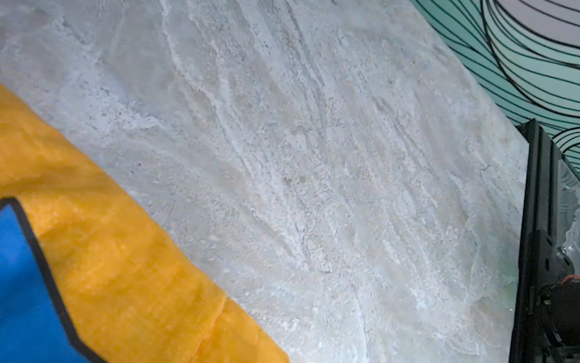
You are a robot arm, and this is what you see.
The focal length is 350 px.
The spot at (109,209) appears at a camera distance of 0.157 meters.
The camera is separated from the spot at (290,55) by 0.303 meters.
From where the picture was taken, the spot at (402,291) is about 0.255 meters away.
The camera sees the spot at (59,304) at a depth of 0.132 meters.
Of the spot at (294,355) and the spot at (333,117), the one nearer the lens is the spot at (294,355).
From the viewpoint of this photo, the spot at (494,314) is 0.299 meters away.
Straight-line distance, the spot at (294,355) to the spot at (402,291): 0.105 meters.
